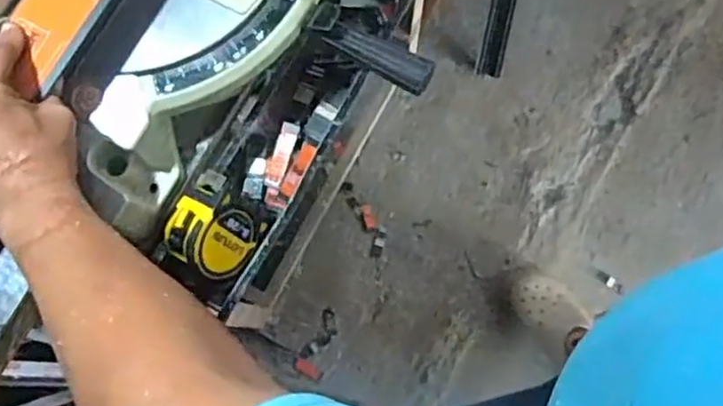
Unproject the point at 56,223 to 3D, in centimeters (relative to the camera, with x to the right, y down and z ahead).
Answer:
(-17.8, 1.1, 40.0)

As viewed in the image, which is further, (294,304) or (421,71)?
(294,304)

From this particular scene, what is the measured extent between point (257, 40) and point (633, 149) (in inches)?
43.54

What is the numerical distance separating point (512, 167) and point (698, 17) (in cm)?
53.6

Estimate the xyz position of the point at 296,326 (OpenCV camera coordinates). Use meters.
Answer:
(-0.129, 0.239, 1.370)

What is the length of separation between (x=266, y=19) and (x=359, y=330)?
3.038ft

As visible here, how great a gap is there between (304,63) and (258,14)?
10.7 cm

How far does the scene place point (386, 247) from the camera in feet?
4.673

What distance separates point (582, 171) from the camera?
1.442 m

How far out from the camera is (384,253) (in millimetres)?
1421

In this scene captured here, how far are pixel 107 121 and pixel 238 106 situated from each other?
0.122 meters

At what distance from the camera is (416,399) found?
136.8 cm

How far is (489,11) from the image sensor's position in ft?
5.025

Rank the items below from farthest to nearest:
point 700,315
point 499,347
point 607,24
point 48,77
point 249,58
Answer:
point 607,24 > point 499,347 > point 249,58 > point 48,77 > point 700,315

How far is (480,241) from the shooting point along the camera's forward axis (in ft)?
4.649

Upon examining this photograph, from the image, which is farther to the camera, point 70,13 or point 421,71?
point 421,71

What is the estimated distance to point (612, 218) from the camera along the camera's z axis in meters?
1.425

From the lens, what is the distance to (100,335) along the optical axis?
0.303 m

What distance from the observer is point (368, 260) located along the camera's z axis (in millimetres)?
1416

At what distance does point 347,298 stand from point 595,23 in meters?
0.802

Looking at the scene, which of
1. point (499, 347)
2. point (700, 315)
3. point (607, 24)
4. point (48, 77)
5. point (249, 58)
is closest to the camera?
point (700, 315)

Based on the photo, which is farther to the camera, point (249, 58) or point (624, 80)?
point (624, 80)

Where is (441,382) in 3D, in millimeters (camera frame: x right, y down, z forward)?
(154, 344, 1366)
